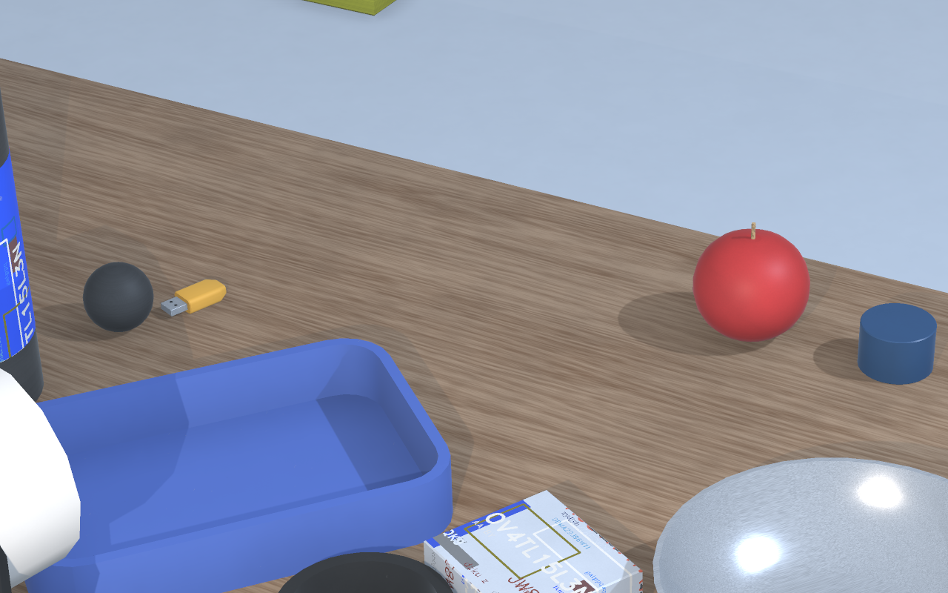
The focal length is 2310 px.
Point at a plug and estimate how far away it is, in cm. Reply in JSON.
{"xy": [195, 297], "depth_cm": 142.9}
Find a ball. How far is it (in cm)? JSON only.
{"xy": [118, 296], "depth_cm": 138.9}
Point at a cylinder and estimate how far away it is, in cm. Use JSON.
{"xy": [897, 343], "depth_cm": 132.8}
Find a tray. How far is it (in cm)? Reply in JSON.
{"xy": [246, 471], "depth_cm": 128.1}
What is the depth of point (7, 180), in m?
1.283
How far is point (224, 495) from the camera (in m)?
1.262
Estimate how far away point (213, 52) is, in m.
3.700
